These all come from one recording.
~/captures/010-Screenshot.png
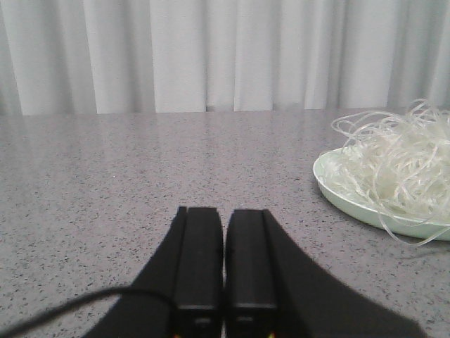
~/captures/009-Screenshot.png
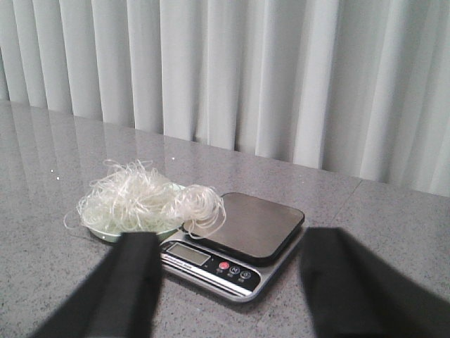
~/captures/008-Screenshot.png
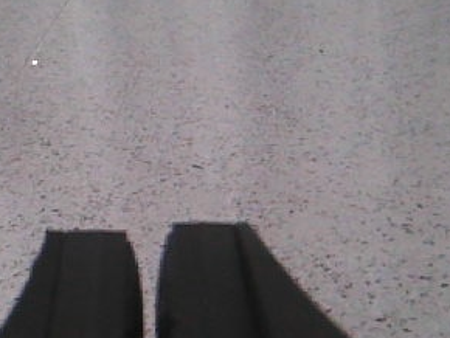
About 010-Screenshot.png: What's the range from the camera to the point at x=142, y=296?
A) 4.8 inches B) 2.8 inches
B) 2.8 inches
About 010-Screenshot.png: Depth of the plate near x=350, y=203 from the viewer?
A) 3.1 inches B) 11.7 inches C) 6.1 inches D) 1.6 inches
B) 11.7 inches
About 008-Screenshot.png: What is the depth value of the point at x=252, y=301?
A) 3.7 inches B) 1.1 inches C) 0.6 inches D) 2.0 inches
A) 3.7 inches
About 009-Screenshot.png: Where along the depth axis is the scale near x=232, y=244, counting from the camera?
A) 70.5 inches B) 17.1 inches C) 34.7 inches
B) 17.1 inches
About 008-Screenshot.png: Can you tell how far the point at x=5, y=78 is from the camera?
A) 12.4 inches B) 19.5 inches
B) 19.5 inches
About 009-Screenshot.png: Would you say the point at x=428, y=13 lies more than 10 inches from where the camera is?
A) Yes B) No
A) Yes
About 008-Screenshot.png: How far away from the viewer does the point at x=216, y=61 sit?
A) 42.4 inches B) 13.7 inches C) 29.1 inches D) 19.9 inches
D) 19.9 inches
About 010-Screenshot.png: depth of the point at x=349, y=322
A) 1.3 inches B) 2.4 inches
B) 2.4 inches
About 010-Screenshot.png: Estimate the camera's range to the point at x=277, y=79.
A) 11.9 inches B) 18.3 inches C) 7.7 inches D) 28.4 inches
D) 28.4 inches
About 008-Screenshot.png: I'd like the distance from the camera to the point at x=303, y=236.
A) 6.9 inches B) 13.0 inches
B) 13.0 inches
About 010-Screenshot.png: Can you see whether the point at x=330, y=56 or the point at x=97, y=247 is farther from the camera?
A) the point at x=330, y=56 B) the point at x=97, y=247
A) the point at x=330, y=56
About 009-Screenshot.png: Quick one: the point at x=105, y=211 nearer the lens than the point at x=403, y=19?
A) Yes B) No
A) Yes
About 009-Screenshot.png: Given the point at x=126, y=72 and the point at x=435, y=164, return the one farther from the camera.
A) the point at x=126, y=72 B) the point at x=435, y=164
A) the point at x=126, y=72
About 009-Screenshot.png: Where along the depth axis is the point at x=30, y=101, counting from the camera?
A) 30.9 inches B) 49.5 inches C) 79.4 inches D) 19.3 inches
B) 49.5 inches
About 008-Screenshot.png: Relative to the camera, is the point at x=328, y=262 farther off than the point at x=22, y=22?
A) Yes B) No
B) No
